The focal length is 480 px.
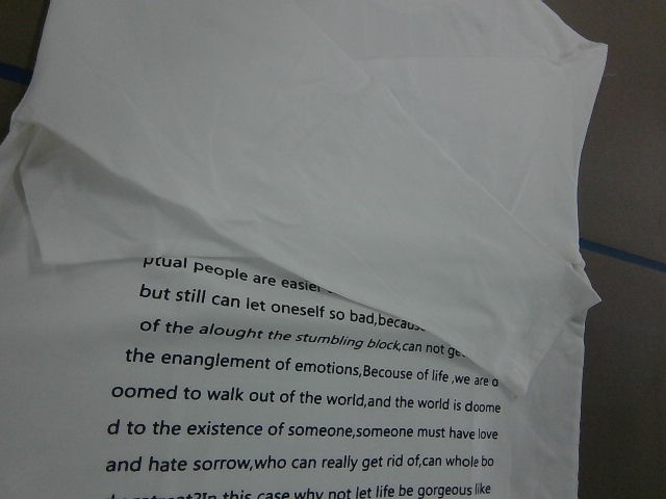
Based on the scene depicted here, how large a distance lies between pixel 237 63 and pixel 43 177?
0.516 feet

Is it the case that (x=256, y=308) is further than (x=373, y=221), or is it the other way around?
(x=373, y=221)

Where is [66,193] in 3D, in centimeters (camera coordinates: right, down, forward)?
(-16.8, -3.7, 30.4)

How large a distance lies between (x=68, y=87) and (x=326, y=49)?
0.20 meters

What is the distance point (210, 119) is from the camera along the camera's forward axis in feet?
1.15

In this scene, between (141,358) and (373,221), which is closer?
(141,358)

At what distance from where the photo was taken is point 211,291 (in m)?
0.34

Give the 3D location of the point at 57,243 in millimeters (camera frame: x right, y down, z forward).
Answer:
(-171, -5, 300)

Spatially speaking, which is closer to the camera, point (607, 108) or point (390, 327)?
point (390, 327)

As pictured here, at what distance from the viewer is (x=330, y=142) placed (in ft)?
1.27

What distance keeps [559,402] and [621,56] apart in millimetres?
403

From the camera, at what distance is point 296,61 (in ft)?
1.26

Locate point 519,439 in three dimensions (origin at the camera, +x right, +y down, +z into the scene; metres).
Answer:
(0.169, 0.169, 0.438)

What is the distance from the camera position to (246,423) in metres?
0.34

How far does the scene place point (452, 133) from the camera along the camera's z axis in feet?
1.45

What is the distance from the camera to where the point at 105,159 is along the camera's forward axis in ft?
1.04

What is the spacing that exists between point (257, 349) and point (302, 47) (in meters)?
0.24

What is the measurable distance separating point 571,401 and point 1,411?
0.47m

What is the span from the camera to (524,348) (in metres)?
0.45

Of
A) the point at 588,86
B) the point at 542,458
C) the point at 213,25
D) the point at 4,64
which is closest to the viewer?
the point at 4,64

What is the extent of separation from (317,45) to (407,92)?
0.09 m

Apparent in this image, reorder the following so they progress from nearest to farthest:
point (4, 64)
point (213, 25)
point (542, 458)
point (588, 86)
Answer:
point (4, 64) → point (213, 25) → point (542, 458) → point (588, 86)

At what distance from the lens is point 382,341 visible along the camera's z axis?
1.278 feet
